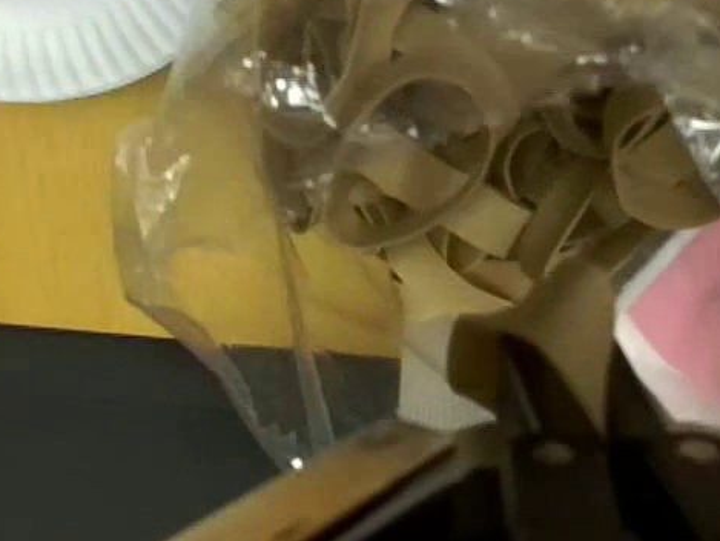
In this image, the depth of the single tan strip at (565, 331) is roughly 162mm.
Measured from the camera, point (100, 526) is 551mm away.
Along the camera's viewing axis, point (221, 420) is 585mm out.
The depth of point (587, 414) is 139mm.
Relative to the camera, point (384, 458) sits at a depth of 122mm.
Of point (375, 440) and point (65, 238), the more remote from the camera is point (65, 238).
The camera sees point (66, 325) at a depth of 568mm.
